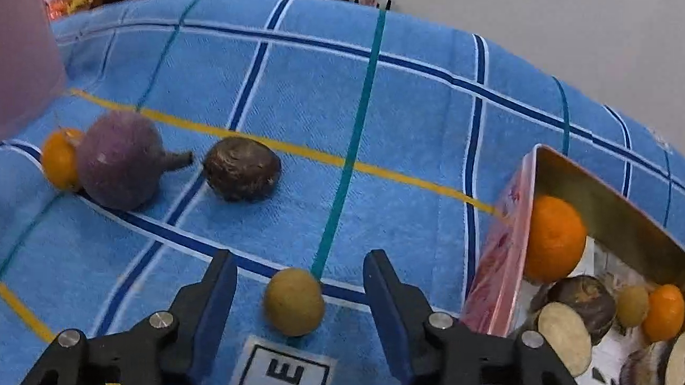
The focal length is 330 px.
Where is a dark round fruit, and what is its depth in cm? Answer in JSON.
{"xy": [239, 166], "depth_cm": 15.7}
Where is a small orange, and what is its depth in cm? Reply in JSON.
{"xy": [556, 233], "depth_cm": 12.0}
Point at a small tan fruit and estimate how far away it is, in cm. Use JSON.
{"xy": [295, 307], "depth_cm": 11.3}
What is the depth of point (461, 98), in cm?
19.5
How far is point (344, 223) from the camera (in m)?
0.16
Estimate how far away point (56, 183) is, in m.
0.15
